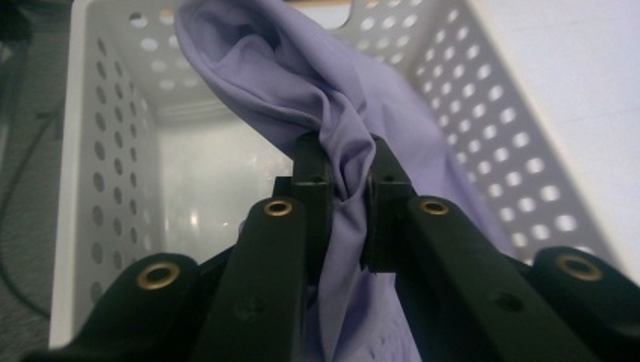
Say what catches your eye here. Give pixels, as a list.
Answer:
- crumpled lilac fabric garment [302, 83]

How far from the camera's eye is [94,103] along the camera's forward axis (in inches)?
5.66

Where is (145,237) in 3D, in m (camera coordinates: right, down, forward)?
(-0.093, 0.030, 0.173)

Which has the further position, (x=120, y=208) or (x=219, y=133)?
(x=219, y=133)

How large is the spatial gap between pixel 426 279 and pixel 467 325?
0.61 inches

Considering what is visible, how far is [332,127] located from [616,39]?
369 mm

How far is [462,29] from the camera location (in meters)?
0.193

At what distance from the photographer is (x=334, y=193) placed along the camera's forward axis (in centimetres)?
9.4

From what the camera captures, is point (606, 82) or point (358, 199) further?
point (606, 82)

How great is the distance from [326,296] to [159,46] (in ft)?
0.584

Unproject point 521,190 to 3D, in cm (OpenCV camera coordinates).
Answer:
(10.5, 0.5, 17.1)

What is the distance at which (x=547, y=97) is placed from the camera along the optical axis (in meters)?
0.274

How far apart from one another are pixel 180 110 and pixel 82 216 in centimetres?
12.6

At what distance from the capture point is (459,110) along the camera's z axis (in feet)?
0.680

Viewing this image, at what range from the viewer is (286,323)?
48mm

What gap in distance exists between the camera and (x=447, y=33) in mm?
205

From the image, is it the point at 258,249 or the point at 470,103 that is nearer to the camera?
the point at 258,249

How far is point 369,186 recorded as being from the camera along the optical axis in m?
0.090
